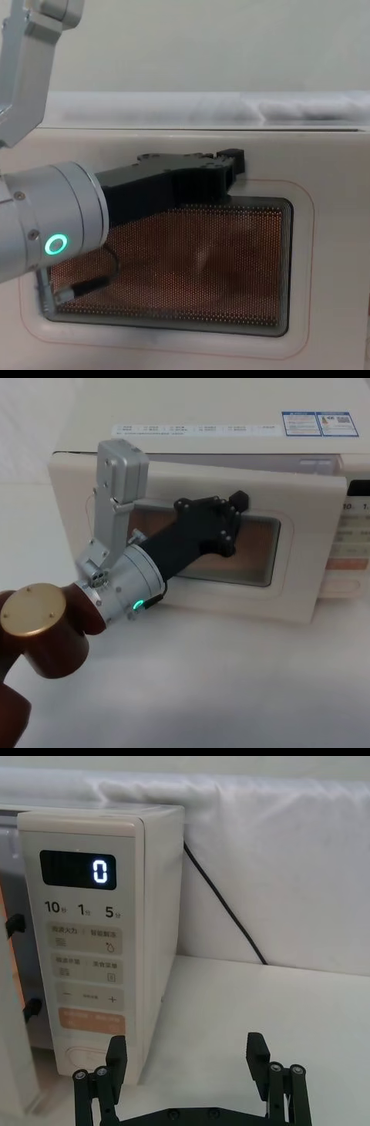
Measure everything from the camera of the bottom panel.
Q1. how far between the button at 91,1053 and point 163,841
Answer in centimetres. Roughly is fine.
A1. Straight line: 21cm.

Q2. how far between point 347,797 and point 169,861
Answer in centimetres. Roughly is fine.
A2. Straight line: 28cm.

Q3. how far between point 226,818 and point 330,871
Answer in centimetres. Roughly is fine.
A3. Straight line: 18cm.

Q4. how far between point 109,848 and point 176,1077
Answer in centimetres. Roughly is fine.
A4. Straight line: 25cm.

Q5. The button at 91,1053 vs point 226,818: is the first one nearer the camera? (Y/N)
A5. Y

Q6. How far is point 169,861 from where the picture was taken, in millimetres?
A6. I'd say 326mm.

